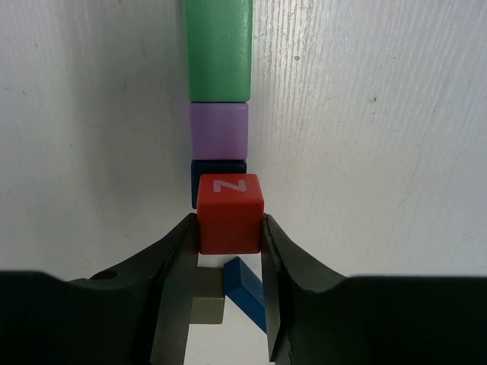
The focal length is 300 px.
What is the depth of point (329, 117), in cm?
18.0
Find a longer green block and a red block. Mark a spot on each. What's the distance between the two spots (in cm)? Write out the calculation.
Longer green block: pixel (218, 24), depth ≈ 12.7 cm
Red block: pixel (230, 199), depth ≈ 13.3 cm
Offset across the image ≈ 7.5 cm
Depth offset = 13.3 − 12.7 = 0.6 cm
Distance = √(offset across the image² + depth offset²) = √(7.5² + 0.6²) = 7.5 cm
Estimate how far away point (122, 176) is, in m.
0.190
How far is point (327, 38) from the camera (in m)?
0.160
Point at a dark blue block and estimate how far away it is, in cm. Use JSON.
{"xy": [242, 287], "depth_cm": 20.4}
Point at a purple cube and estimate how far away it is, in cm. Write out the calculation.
Pixel: (218, 125)
Edges: (191, 131), (247, 131)
Span in the image = 247 − 191 = 56 px
Real span ≈ 2.8 cm
Depth = focal length × real span ÷ span in the image = 300 × 2.8 ÷ 56 = 15.0 cm
